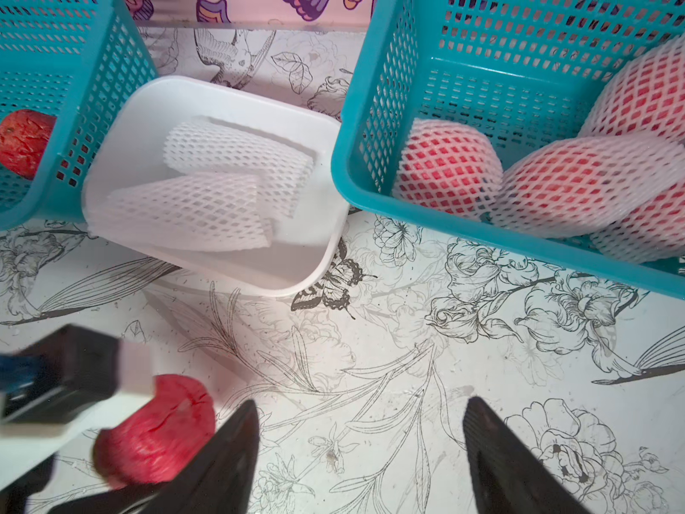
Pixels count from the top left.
The spot at column 416, row 278 appears at a camera distance of 11.5 in.
Comparing the spot at column 231, row 455 and the spot at column 298, row 361, the smaller distance from the camera belongs to the spot at column 231, row 455.
Looking through the camera, the spot at column 554, row 466 is about 9.7 in away.
